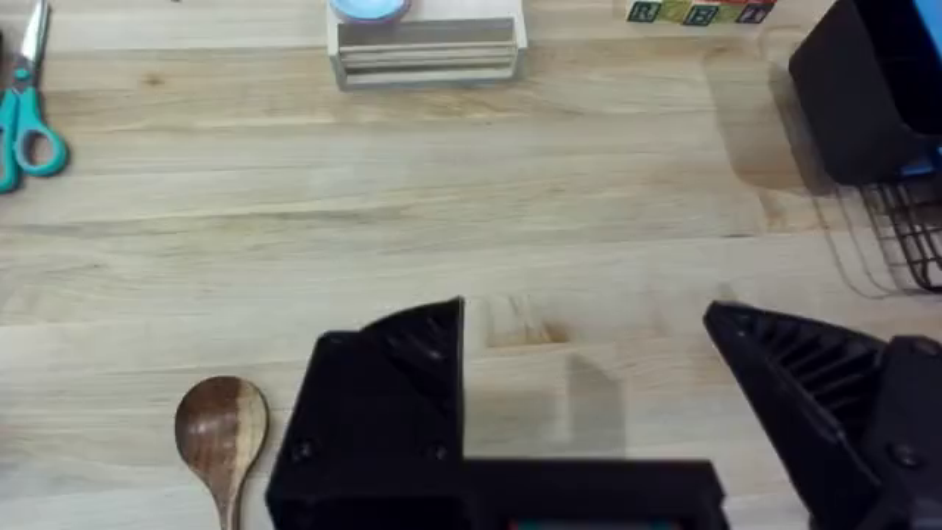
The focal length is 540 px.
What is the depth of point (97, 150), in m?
0.50
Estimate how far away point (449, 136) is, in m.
0.53
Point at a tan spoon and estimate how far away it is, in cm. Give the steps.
Pixel: (224, 410)
Edges: (175, 437), (254, 460)
Size in the image = √((254 - 175)² + (460 - 437)²) = 82 px
Actual size ≈ 6.5 cm
Distance = focal length × actual size / size in the image = 540 × 6.5 / 82 = 42.8 cm
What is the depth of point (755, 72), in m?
0.57
